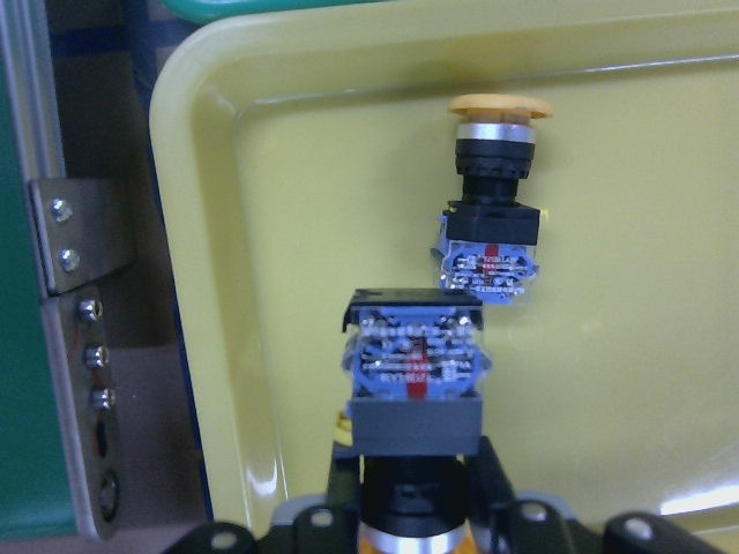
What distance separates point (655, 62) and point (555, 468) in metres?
0.182

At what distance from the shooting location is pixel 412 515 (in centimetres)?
13.8

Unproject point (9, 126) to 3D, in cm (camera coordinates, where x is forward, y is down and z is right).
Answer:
(14.6, -4.1, -9.9)

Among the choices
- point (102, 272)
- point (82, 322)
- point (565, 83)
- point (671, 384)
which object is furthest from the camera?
point (671, 384)

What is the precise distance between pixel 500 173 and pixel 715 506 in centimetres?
19.9

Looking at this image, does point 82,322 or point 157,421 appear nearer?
point 82,322

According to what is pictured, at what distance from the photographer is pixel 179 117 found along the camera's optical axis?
188 mm

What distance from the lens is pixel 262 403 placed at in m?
0.227

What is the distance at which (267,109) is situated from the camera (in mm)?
213

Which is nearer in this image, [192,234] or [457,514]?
[457,514]

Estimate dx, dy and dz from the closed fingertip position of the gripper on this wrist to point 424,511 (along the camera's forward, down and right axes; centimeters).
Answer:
(-2.2, 0.3, 0.2)

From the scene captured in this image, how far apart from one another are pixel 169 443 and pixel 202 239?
0.323 ft

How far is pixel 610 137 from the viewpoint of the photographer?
0.226m

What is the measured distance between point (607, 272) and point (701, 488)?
0.385 ft

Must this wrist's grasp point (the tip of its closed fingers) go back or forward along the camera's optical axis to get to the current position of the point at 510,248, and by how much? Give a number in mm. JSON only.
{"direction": "forward", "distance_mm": 40}

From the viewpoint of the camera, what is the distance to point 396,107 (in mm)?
219

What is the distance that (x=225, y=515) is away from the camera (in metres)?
0.209

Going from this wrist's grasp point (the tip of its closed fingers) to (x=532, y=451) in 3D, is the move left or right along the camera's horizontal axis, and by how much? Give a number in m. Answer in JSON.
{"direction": "right", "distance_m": 0.062}

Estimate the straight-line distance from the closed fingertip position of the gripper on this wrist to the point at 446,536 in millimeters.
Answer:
24

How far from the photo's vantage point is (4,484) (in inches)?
6.34

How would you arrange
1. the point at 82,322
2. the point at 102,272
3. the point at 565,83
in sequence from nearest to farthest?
the point at 82,322
the point at 102,272
the point at 565,83

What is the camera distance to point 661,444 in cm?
24.9

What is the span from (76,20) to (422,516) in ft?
0.708

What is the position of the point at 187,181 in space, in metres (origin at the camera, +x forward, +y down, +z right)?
(0.191, -0.034, -0.066)

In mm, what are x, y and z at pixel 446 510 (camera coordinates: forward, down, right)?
(140, 61, 19)

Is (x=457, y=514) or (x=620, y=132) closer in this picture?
(x=457, y=514)

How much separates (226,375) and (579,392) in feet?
0.507
